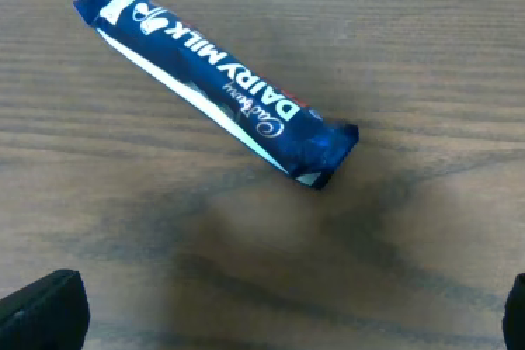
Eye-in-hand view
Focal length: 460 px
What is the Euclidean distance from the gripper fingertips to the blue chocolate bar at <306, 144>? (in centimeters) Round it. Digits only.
10
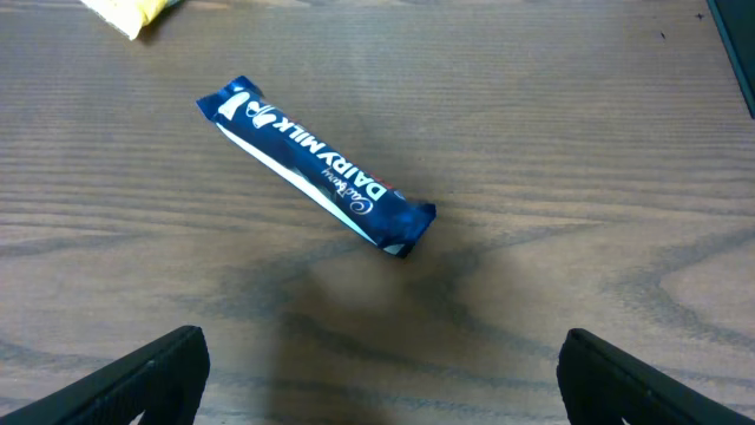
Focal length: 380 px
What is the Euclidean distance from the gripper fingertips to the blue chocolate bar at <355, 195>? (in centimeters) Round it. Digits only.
11
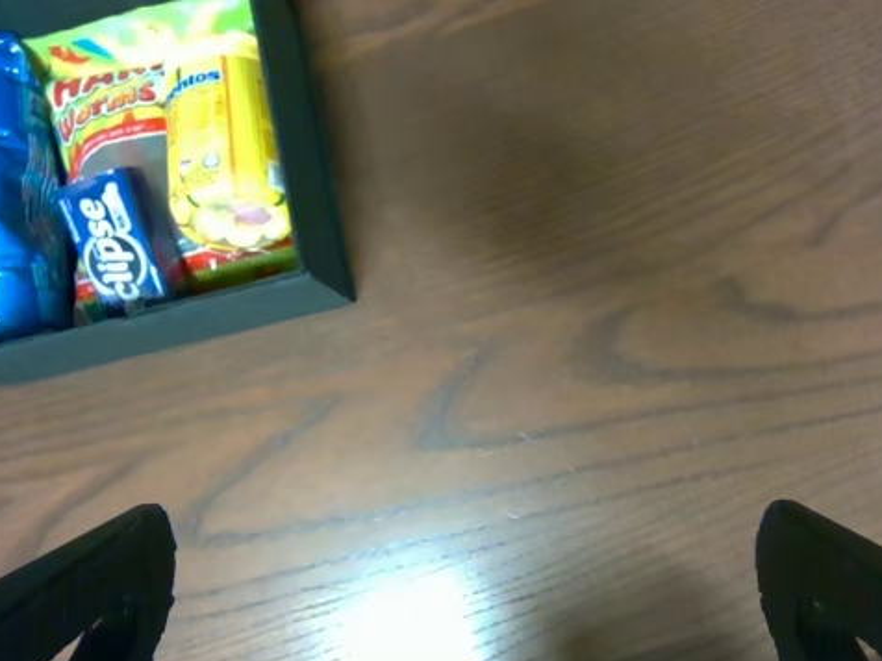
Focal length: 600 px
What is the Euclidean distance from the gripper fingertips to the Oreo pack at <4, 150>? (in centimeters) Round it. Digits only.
35
